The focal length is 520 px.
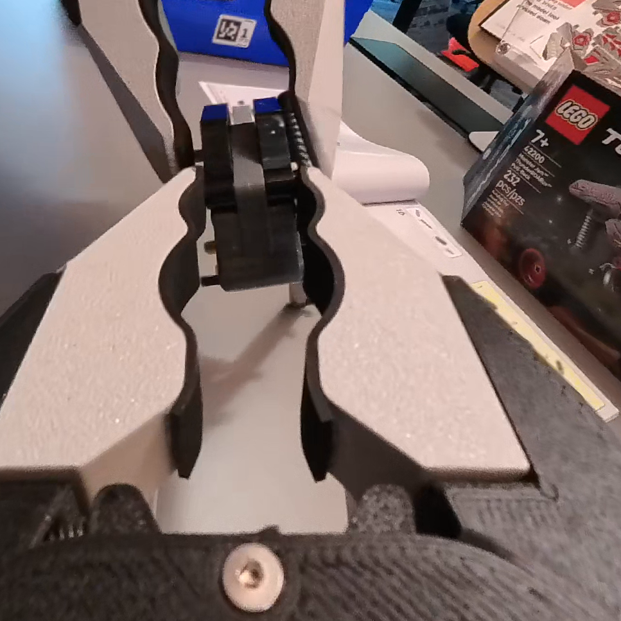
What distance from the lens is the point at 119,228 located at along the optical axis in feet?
0.327

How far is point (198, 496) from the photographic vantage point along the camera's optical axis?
212mm

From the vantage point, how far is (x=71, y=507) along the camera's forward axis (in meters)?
0.065

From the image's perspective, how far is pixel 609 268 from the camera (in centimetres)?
35.7

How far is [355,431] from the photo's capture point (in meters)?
0.073

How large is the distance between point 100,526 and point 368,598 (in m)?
0.029

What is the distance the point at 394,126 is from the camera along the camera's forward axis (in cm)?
52.9

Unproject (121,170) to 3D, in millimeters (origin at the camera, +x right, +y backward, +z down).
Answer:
(-125, -317, -92)

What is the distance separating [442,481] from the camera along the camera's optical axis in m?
0.069

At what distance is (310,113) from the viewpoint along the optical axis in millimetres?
138

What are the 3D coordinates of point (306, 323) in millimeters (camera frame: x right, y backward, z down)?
(-4, -295, 5)

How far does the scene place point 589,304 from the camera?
37.3 cm

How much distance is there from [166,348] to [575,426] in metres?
0.057

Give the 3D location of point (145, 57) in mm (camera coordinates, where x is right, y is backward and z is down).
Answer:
(-48, -134, -73)
